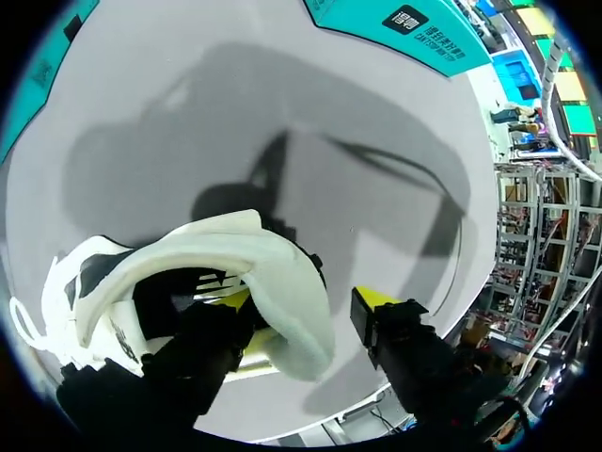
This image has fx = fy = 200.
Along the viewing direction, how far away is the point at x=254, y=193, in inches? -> Somewhere near 6 in.
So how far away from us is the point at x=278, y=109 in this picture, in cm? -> 16 cm, roughly.
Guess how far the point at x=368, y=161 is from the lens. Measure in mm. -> Roughly 205 mm from the viewpoint.
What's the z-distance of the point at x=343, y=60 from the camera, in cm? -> Maybe 19 cm.
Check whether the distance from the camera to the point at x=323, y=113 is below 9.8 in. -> Yes.
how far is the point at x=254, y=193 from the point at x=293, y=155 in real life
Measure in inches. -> Close to 2 in.
